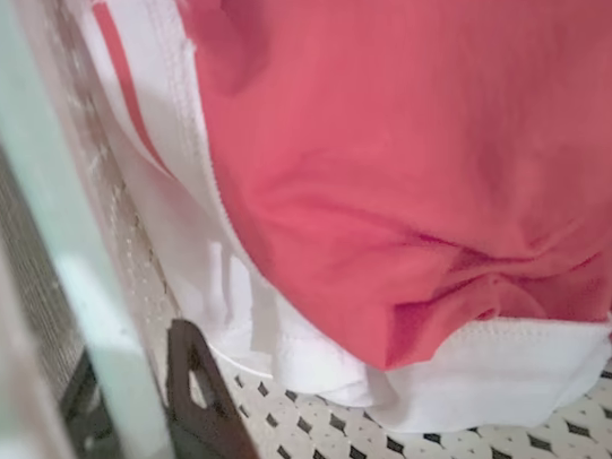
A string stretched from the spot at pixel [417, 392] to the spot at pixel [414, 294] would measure 0.04 meters.
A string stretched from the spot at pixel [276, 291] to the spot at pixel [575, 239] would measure 0.09 meters.
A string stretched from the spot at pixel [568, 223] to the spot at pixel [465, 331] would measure 0.04 meters.
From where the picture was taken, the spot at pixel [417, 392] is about 0.18 meters away.
